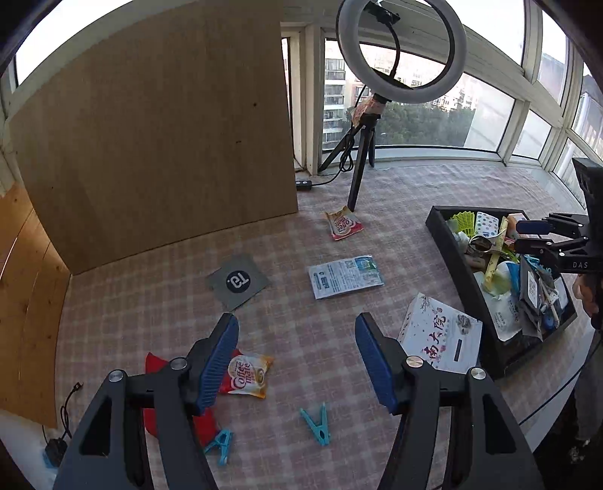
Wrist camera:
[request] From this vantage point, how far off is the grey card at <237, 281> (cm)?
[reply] 34.1 cm
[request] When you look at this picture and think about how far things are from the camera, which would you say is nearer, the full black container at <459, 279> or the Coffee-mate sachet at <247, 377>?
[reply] the Coffee-mate sachet
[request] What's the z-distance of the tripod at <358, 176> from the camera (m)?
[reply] 0.403 m
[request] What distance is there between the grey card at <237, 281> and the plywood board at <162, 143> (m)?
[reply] 0.244 m
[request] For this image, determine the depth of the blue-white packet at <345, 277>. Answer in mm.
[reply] 336 mm
